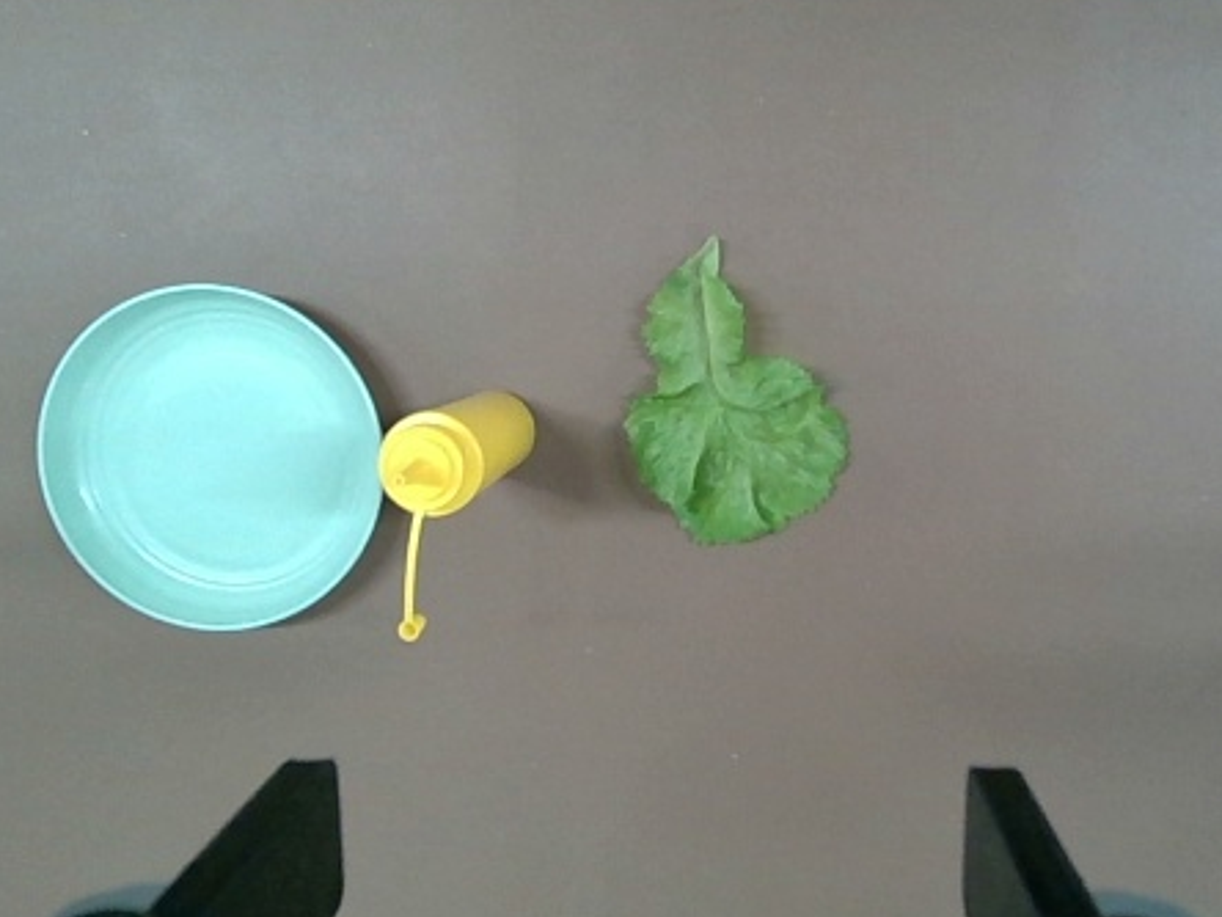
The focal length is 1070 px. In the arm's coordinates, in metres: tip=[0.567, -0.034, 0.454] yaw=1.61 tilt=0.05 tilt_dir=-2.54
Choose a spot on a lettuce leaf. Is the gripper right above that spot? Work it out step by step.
Lettuce leaf: pixel (736, 439)
Where the gripper would land: (726, 448)
Gap right in the image ≈ 0.006 m
Gap up in the image ≈ 0.005 m
Image right, in the arm's axes = (cos(yaw), sin(yaw)) = (cos(1.61), sin(1.61)) = (-0.039, 0.999)
Image up, in the arm's axes = (-sin(yaw), cos(yaw)) = (-0.999, -0.039)
Move = gap right * image right + gap up * image up = 0.006 * (-0.039, 0.999) + 0.005 * (-0.999, -0.039) = (-0.005, 0.006) m
New position = tip + move = (0.567, -0.034) + (-0.005, 0.006) = (0.562, -0.028) m
Length of the move = sqrt((-0.005)^2 + 0.006^2) = 0.008 m
Lined up (within 0.02 m)? 0.008 < 0.02, so yes
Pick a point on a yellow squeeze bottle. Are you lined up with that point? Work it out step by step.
Yellow squeeze bottle: pixel (441, 455)
Where the gripper would land: (726, 448)
Gap right in the image ≈ -0.122 m
Gap up in the image ≈ 0.015 m
Image right, in the arm's axes = (cos(yaw), sin(yaw)) = (cos(1.61), sin(1.61)) = (-0.039, 0.999)
Image up, in the arm's axes = (-sin(yaw), cos(yaw)) = (-0.999, -0.039)
Move = gap right * image right + gap up * image up = -0.122 * (-0.039, 0.999) + 0.015 * (-0.999, -0.039) = (-0.010, -0.122) m
New position = tip + move = (0.567, -0.034) + (-0.010, -0.122) = (0.557, -0.156) m
Length of the move = sqrt((-0.010)^2 + (-0.122)^2) = 0.122 m
Lined up (within 0.02 m)? 0.122 >= 0.02, so no
